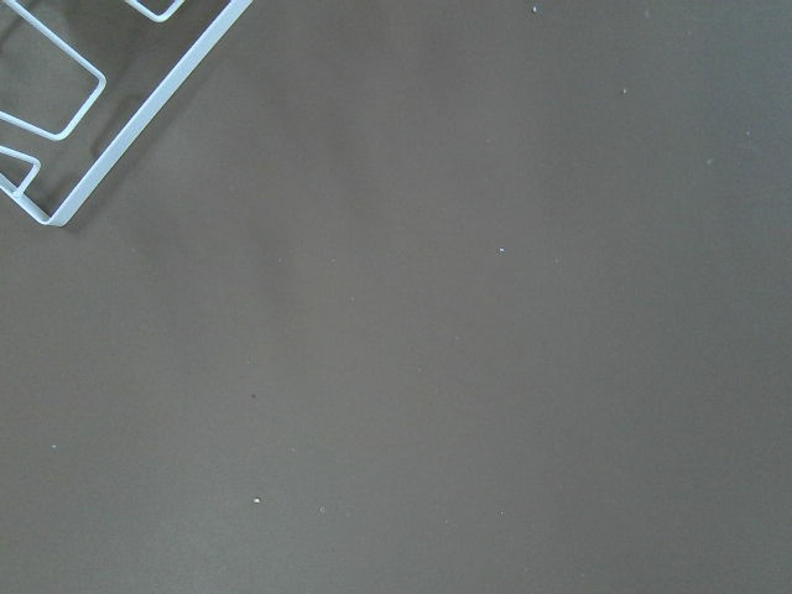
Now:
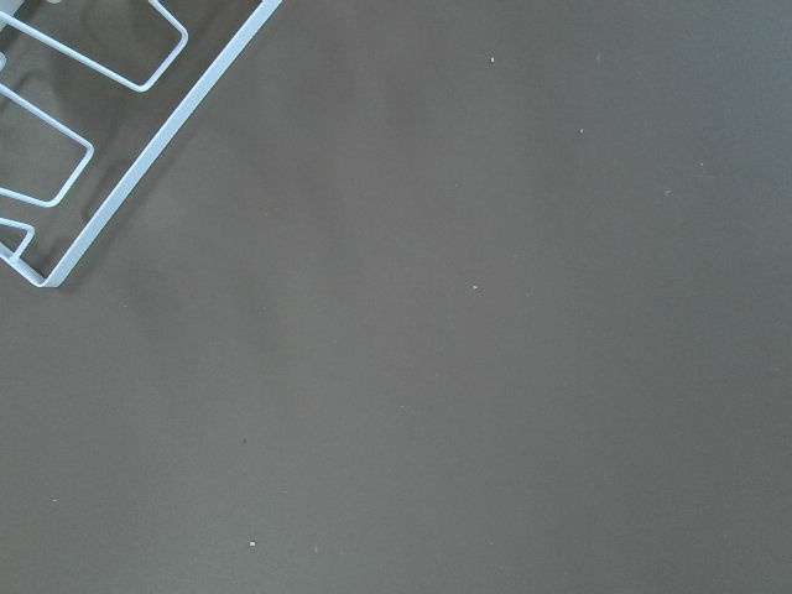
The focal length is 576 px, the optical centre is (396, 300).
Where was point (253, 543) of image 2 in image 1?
[257, 500]
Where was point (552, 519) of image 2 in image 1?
[565, 491]
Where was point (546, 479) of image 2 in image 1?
[561, 451]
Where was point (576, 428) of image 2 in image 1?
[596, 401]
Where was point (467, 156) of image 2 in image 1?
[501, 111]
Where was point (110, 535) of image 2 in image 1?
[110, 485]
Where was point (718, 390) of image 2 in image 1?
[744, 370]
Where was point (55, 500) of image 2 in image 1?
[54, 447]
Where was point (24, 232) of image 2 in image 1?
[29, 165]
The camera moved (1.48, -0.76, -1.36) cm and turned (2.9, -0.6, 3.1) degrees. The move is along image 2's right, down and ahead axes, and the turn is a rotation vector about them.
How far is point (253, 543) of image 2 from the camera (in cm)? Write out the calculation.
Same point in image 1: (257, 500)
Lens distortion: small
With the camera's turn undone = (257, 500) rotated by (-2.9, 0.6, -3.1) degrees = (273, 540)
Disparity in x = 273 − 253 = 20 px
Pixels from centre = 273 − 396 = -123 px
Depth = (focal length × move right − pixels from centre × move ahead) ÷ disparity = (576 × 1.48 − (-123) × (-1.36)) ÷ 20 = (852.48 − 167.28) ÷ 20 = 685.2 ÷ 20 = 34.3 cm
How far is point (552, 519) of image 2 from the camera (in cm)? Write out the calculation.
Same point in image 1: (565, 491)
Lens distortion: small
With the camera's turn undone = (565, 491) rotated by (-2.9, 0.6, -3.1) degrees = (586, 515)
Disparity in x = 586 − 552 = 34 px
Pixels from centre = 586 − 396 = 190 px
Depth = (focal length × move right − pixels from centre × move ahead) ÷ disparity = (576 × 1.48 − 190 × (-1.36)) ÷ 34 = (852.48 − (-258.4)) ÷ 34 = 1110.88 ÷ 34 = 32.7 cm
